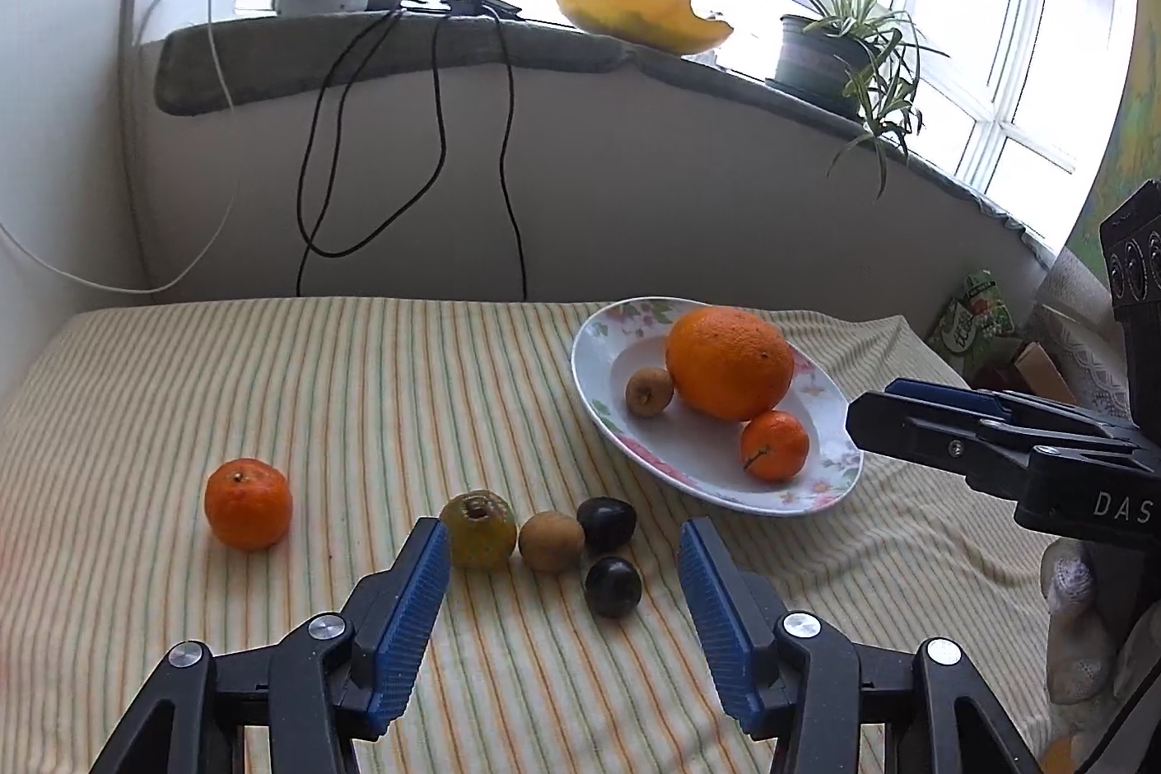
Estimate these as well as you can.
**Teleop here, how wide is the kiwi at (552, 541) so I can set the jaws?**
2.7 centimetres

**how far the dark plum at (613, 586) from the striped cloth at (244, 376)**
22.4 centimetres

